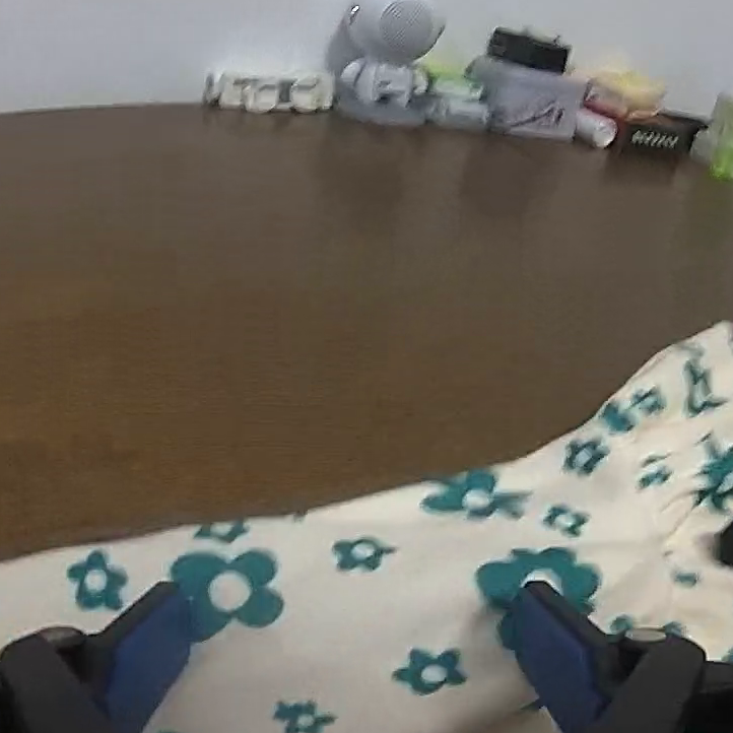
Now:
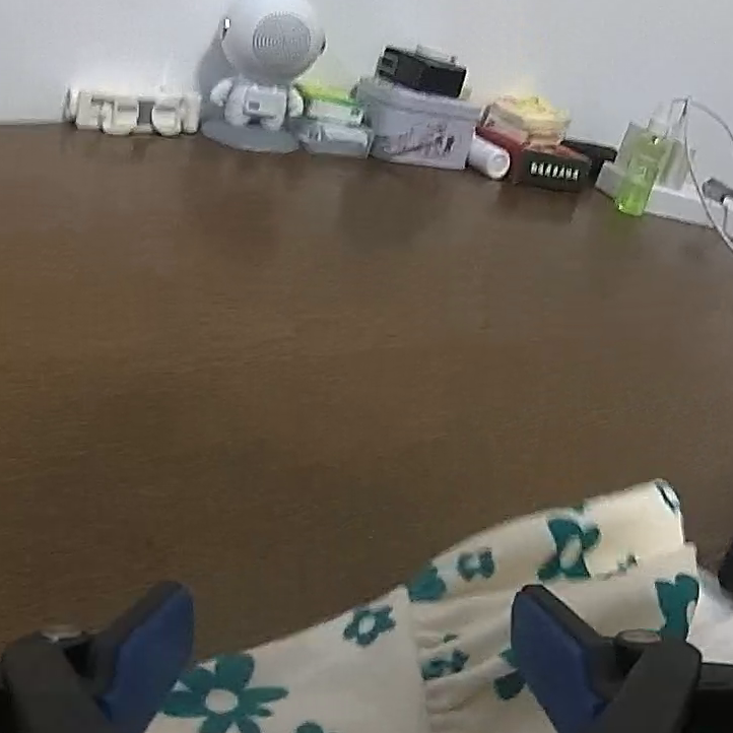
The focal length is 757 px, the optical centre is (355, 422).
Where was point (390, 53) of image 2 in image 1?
[499, 34]
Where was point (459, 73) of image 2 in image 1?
[563, 51]
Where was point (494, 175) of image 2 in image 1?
[600, 144]
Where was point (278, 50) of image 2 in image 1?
[404, 33]
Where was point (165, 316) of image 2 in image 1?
[356, 249]
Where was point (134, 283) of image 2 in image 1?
[320, 225]
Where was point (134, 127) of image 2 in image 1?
[275, 105]
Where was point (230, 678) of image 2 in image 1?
[487, 488]
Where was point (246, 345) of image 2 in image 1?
[430, 271]
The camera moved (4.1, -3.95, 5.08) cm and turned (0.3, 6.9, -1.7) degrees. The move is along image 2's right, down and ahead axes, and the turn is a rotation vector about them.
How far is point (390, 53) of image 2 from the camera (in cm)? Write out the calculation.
In image 1: (499, 34)
Lens distortion: too large to triangulate
Depth by eye ≈ 63.9 cm
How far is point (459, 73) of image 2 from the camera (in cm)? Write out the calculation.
In image 1: (563, 51)
Lens distortion: too large to triangulate
Depth by eye ≈ 63.7 cm
